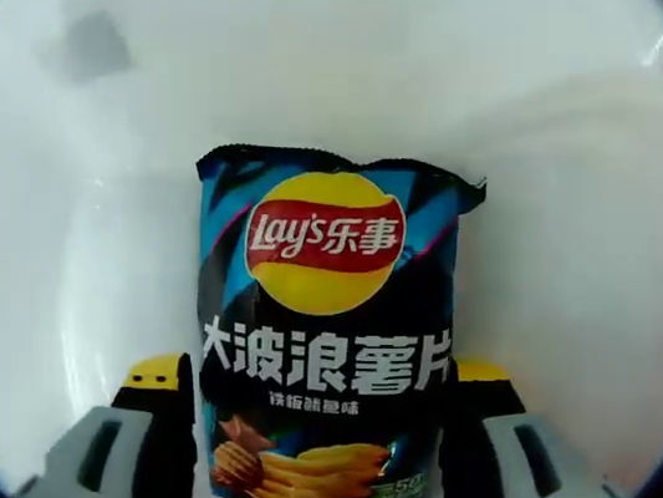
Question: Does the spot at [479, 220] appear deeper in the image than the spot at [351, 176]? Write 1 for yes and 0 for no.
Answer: 1

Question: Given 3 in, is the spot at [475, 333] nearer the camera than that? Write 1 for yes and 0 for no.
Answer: 0

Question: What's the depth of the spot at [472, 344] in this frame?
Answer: approximately 4.2 in

